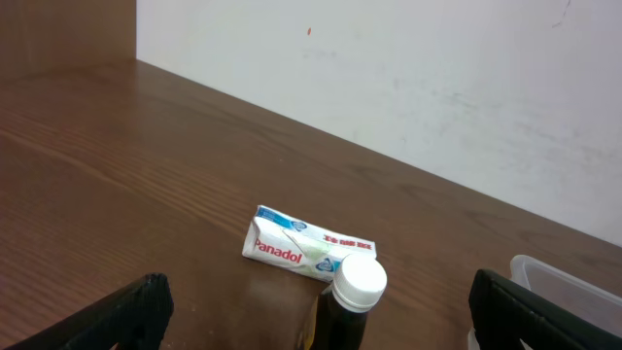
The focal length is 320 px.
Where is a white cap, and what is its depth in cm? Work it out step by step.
Position in the image: (360, 281)
Endpoints: (346, 308), (371, 258)
Apparent size = √((371 − 346)² + (308 − 258)²) = 56 px
True size ≈ 3.3 cm
Depth = focal length × true size ÷ apparent size = 320 × 3.3 ÷ 56 = 18.9 cm
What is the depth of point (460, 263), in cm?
40.6
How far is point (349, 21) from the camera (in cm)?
53.9
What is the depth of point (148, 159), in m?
0.405
